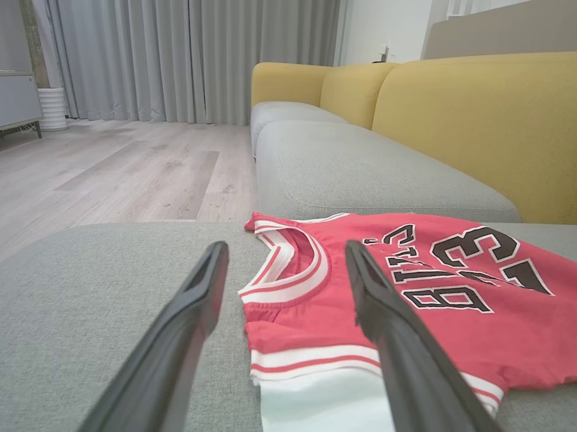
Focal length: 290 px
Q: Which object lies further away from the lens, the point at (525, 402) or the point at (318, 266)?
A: the point at (318, 266)
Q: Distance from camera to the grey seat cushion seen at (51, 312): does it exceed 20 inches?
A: no
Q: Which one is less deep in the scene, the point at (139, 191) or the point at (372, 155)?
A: the point at (372, 155)
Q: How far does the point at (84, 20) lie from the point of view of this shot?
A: 112.1 inches
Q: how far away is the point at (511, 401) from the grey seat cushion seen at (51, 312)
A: 13.4 inches
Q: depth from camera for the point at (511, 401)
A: 6.9 inches
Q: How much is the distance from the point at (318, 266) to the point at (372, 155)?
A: 25.1 inches
